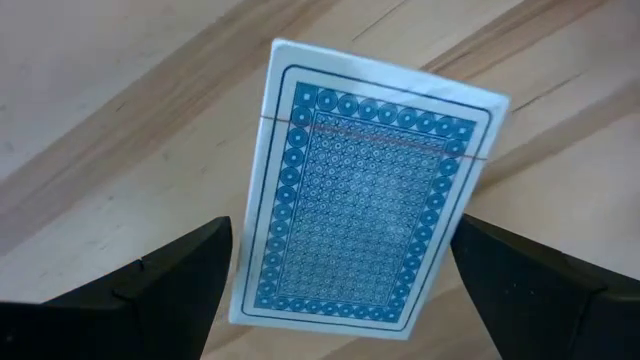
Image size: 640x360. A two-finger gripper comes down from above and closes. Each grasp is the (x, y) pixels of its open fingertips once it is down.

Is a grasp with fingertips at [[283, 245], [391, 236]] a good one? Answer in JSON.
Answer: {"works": false, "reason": "too_narrow"}

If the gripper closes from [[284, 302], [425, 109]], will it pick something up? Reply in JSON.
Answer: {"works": false, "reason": "finger_hits_object"}

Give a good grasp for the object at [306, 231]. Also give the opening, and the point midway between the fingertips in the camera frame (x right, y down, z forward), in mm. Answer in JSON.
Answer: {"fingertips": [[216, 178], [466, 220]], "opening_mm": 89, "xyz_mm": [10, 7, 112]}

